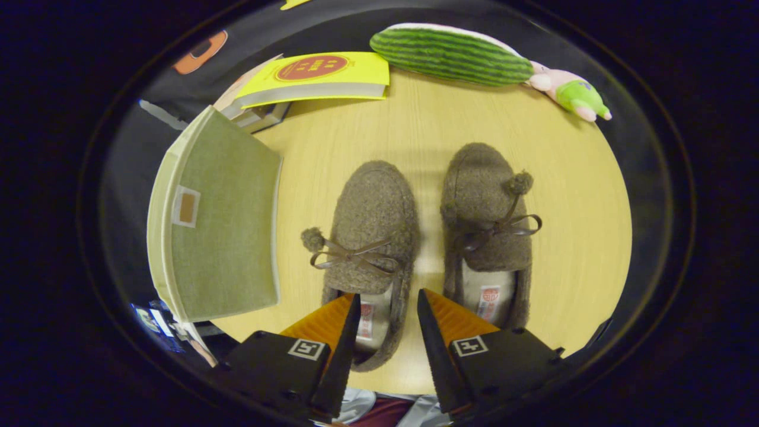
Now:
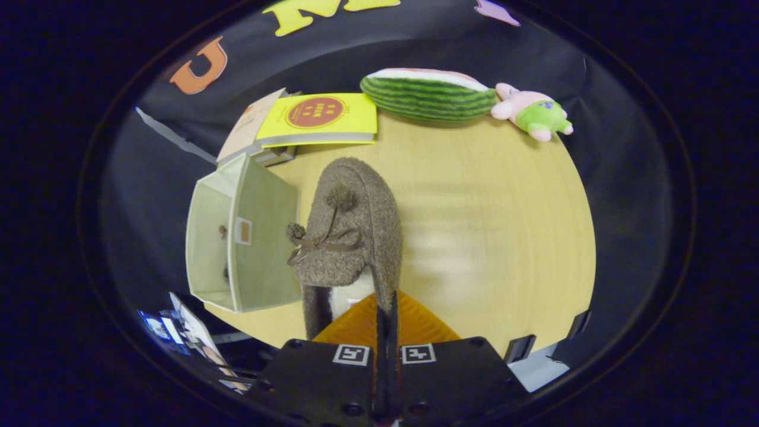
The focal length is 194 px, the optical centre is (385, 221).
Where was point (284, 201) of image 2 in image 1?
[258, 169]
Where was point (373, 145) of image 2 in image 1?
[383, 101]
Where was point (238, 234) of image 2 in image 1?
[177, 211]
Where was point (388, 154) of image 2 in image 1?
[403, 114]
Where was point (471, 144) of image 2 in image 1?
[509, 111]
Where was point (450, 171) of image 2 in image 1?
[487, 137]
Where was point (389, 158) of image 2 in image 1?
[404, 116]
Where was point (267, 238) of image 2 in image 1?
[223, 218]
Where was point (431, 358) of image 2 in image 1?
on the gripper
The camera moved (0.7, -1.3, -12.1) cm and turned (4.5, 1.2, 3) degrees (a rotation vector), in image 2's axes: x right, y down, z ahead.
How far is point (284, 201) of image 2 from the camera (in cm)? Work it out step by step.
In image 1: (258, 169)
Lens distortion: too large to triangulate
Depth ≈ 35.3 cm
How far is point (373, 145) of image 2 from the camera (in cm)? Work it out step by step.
In image 1: (383, 101)
Lens distortion: too large to triangulate
Depth ≈ 41.9 cm
